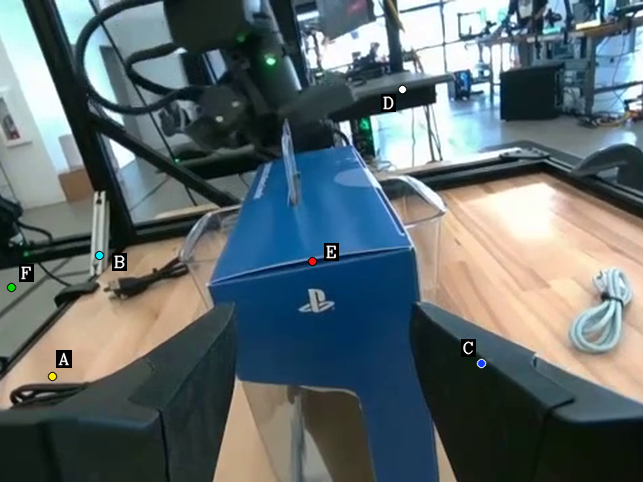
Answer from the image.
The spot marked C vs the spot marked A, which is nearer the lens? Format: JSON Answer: {"result": "spot marked C"}
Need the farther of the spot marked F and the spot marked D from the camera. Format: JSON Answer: {"result": "spot marked F"}
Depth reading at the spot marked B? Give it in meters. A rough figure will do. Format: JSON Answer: {"result_m": 0.67}
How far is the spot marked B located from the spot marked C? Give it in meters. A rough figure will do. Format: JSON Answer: {"result_m": 0.70}
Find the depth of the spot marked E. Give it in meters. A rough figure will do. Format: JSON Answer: {"result_m": 0.13}
